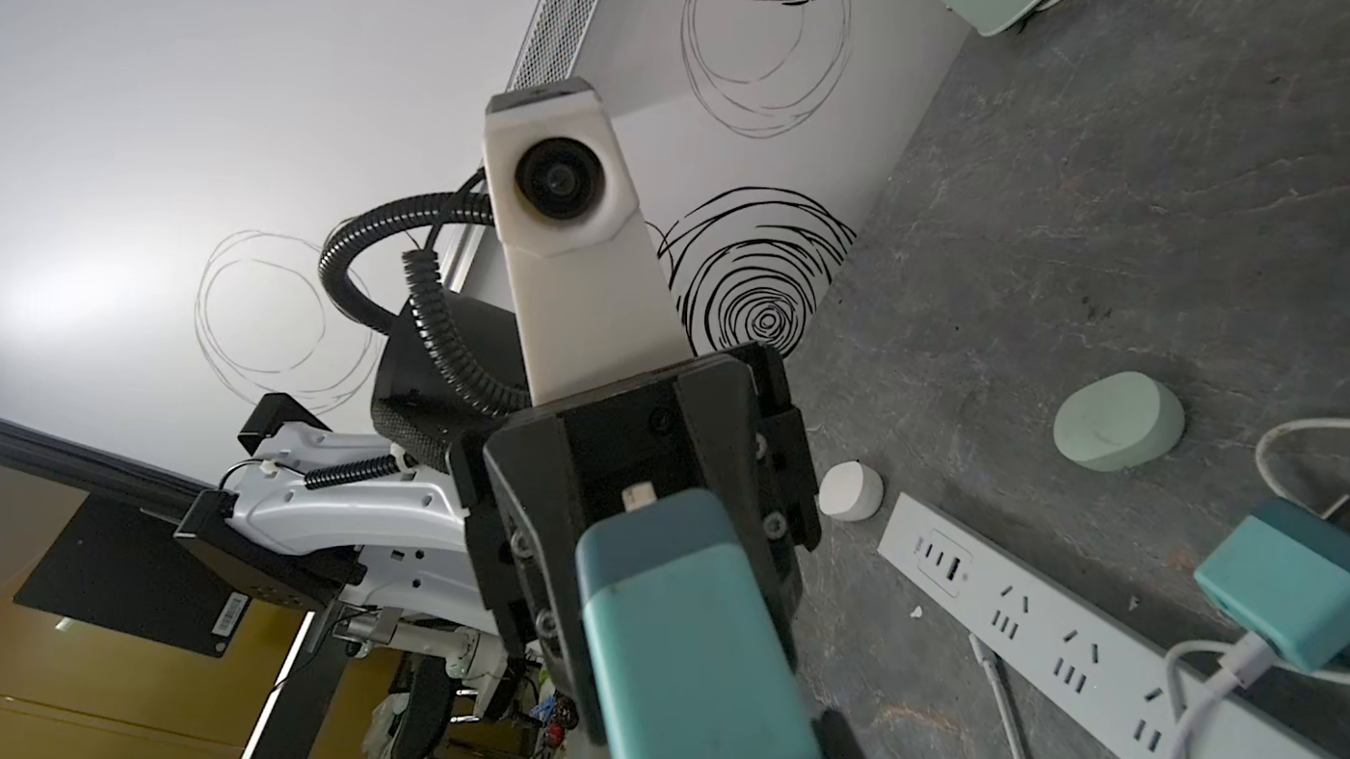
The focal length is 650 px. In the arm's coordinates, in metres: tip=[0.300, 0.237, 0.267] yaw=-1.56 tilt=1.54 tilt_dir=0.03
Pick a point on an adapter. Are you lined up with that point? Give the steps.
Adapter: pixel (687, 662)
Going straight down, the gripper lands at: (733, 704)
Gap right in the picture ≈ 0.002 m
Gap up in the picture ≈ -0.003 m
Picture right, in the arm's axes = (cos(yaw), sin(yaw)) = (cos(-1.56), sin(-1.56)) = (0.011, -1.000)
Picture up, in the arm's axes = (-sin(yaw), cos(yaw)) = (1.000, 0.011)
Move = gap right × picture right + gap up × picture up = 0.002 × (0.011, -1.000) + (-0.003) × (1.000, 0.011) = (-0.003, -0.002) m
Target = tip + move = (0.300, 0.237) + (-0.003, -0.002) = (0.297, 0.235) m
Length of the move = √((-0.003)² + (-0.002)²) = 0.004 m
Lined up (within 0.02 m)? 0.004 < 0.02, so yes
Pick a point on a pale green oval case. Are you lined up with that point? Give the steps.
Pale green oval case: pixel (1119, 423)
Going straight down, the gripper lands at: (733, 704)
Gap right in the picture ≈ 0.097 m
Gap up in the picture ≈ 0.235 m
Picture right, in the arm's axes = (cos(yaw), sin(yaw)) = (cos(-1.56), sin(-1.56)) = (0.011, -1.000)
Picture up, in the arm's axes = (-sin(yaw), cos(yaw)) = (1.000, 0.011)
Move = gap right × picture right + gap up × picture up = 0.097 × (0.011, -1.000) + 0.235 × (1.000, 0.011) = (0.236, -0.094) m
Target = tip + move = (0.300, 0.237) + (0.236, -0.094) = (0.536, 0.143) m
Length of the move = √(0.236² + (-0.094)²) = 0.254 m
Lined up (within 0.02 m)? 0.254 ≥ 0.02, so no
